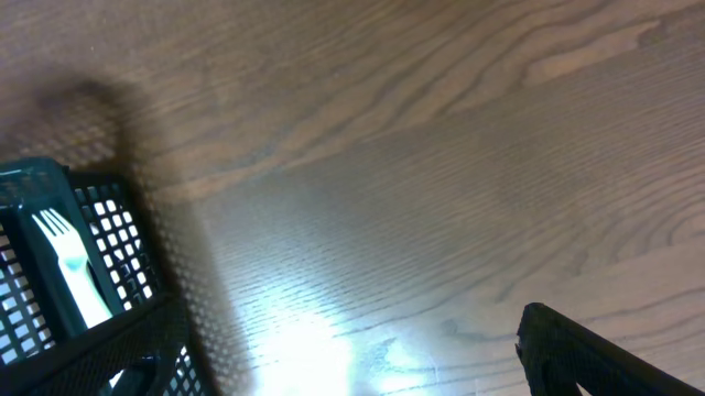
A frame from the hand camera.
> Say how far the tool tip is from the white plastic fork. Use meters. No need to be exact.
0.31
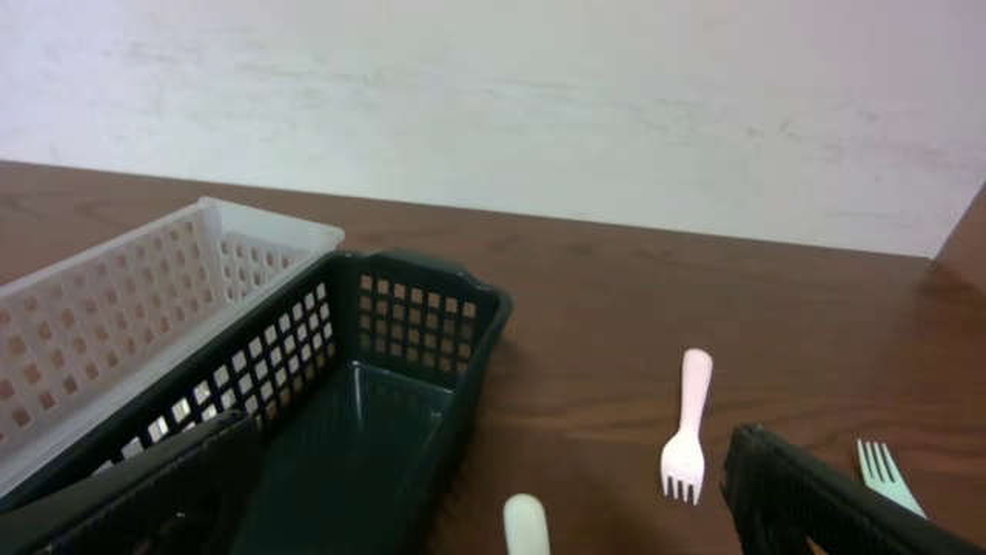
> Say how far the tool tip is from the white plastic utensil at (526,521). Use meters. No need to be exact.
0.20
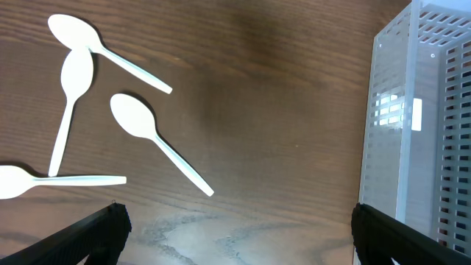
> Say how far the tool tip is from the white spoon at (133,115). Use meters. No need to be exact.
0.24
